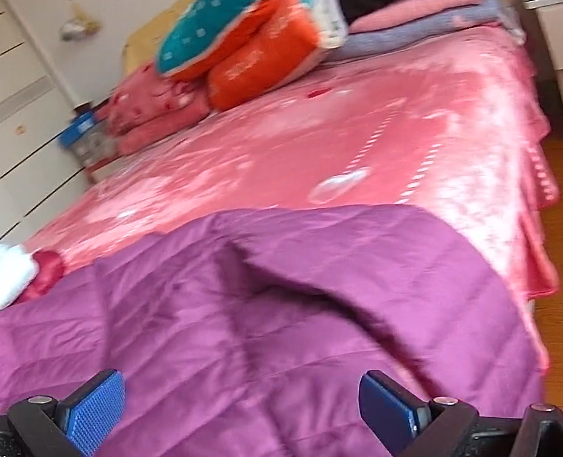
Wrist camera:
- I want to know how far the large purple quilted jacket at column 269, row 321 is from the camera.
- Roughly 356mm from the viewpoint.
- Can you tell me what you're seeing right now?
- A purple quilted garment lies in front of my gripper on a bed with a shiny pink cover, with cushions and folded bedding piled towards the back.
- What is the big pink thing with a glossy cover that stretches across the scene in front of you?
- A bed
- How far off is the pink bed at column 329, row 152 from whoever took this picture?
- Roughly 737mm.
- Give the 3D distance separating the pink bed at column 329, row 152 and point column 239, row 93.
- Around 828mm.
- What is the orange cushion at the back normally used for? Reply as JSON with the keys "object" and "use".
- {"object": "orange cushion", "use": "resting or leaning on for comfort"}
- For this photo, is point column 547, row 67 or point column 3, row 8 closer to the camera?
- The closer one is point column 547, row 67.
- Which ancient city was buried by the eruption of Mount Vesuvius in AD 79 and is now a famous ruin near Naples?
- It was Pompeii.
